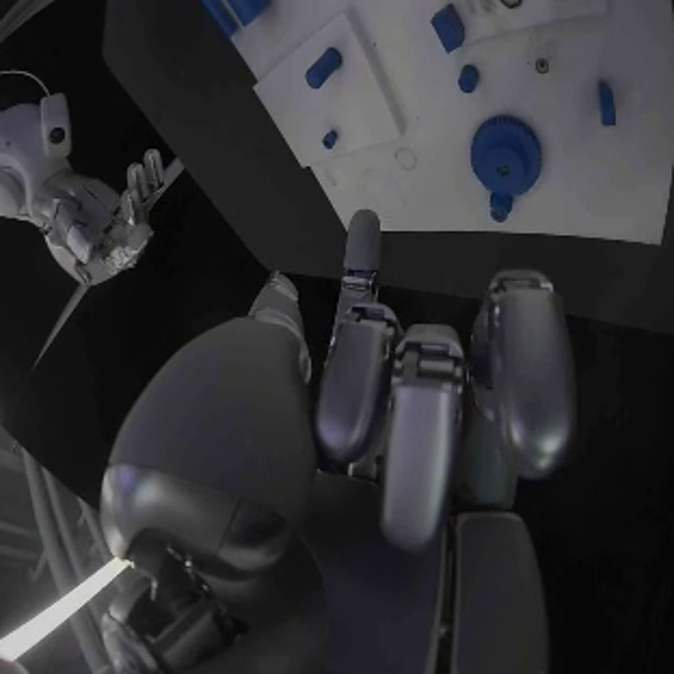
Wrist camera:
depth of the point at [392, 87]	22.2 cm.
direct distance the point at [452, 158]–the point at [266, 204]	35.4 cm.
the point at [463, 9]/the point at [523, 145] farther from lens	The point at [523, 145].
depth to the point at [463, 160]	24.2 cm.
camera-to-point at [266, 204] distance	50.0 cm.
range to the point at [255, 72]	27.2 cm.
